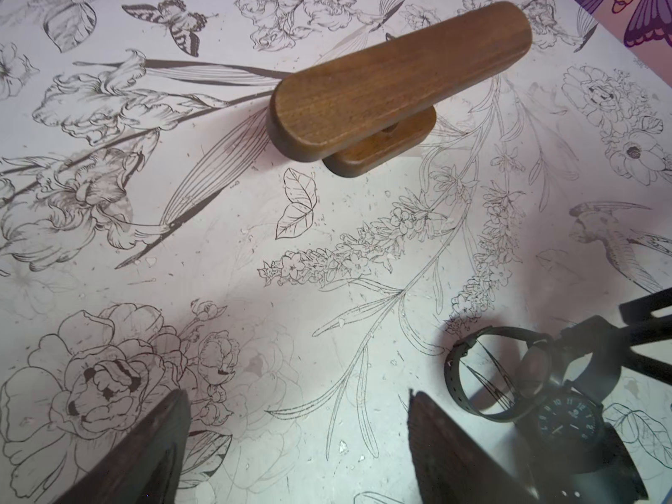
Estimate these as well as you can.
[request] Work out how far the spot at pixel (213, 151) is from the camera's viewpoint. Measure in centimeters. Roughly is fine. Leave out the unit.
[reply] 24
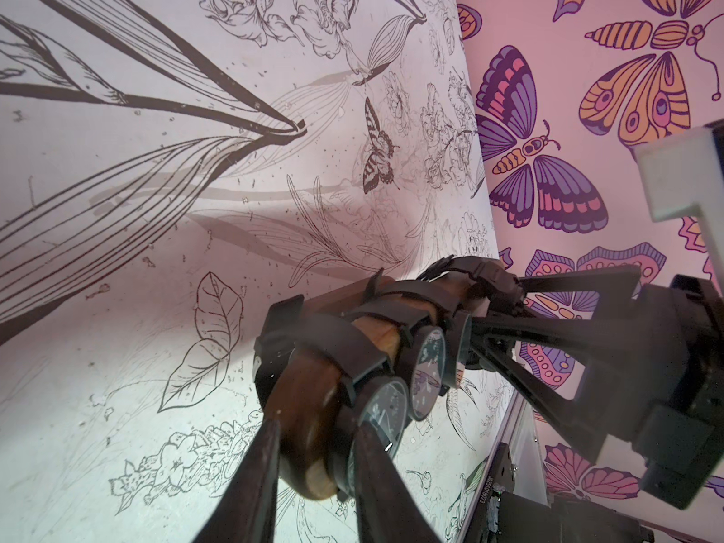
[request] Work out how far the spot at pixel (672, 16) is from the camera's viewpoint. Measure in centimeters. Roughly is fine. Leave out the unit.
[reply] 47
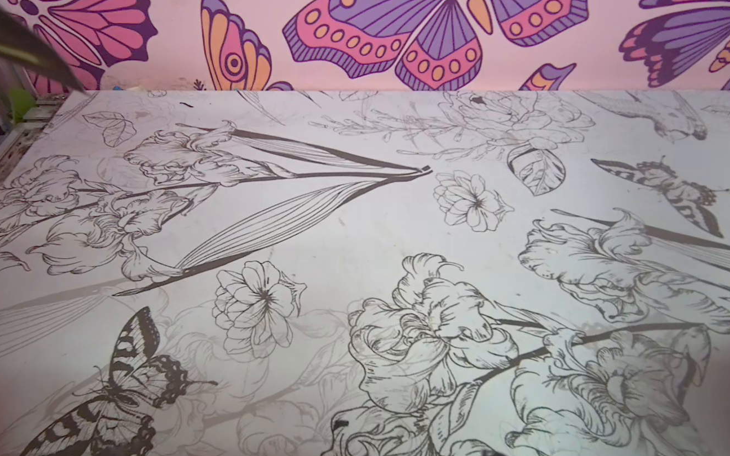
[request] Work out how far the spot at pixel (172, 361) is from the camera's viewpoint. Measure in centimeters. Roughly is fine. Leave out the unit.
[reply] 18
